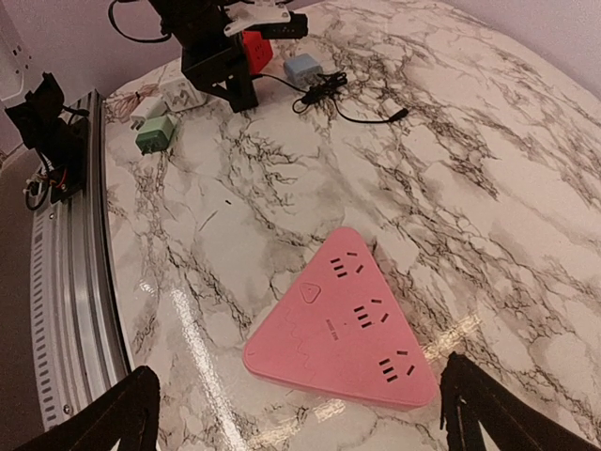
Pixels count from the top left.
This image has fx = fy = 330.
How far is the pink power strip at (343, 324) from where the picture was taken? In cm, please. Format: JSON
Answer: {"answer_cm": 21.3}
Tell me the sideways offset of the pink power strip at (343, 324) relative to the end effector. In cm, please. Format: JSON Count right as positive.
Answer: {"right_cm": 3.4}
